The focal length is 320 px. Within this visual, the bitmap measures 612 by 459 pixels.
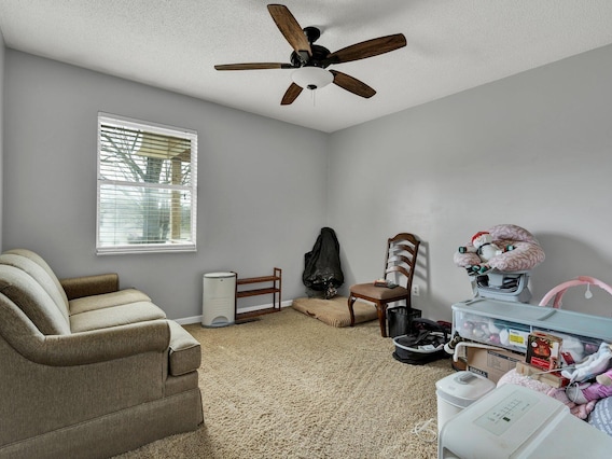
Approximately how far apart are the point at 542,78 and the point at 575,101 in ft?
1.18

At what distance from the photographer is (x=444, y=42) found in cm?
241

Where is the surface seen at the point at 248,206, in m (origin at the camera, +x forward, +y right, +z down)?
(4.16, -0.74, -0.30)

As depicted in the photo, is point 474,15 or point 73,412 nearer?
point 73,412

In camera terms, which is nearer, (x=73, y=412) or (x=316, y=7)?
(x=73, y=412)

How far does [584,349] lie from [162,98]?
13.7ft

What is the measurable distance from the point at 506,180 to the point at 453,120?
2.90 feet

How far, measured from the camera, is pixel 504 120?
2933 millimetres

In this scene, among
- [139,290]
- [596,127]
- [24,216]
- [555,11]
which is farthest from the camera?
[139,290]

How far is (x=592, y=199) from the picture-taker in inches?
94.9

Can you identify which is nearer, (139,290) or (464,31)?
(464,31)

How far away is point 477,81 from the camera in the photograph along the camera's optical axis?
3.03 m

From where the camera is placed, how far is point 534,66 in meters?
2.71

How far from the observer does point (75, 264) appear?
3.11m

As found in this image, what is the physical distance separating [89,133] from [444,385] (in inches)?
142

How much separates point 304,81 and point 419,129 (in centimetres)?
190

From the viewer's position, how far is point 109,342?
1.57 meters

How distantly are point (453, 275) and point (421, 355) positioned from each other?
3.54 feet

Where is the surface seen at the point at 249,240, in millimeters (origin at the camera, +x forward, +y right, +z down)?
(4173, -728, 147)

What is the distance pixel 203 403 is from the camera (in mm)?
2115

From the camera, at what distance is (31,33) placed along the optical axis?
257 cm

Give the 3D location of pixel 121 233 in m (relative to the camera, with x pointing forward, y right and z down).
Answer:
(3.35, -1.88, 0.04)

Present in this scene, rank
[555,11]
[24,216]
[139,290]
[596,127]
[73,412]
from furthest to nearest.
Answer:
[139,290] > [24,216] > [596,127] > [555,11] > [73,412]
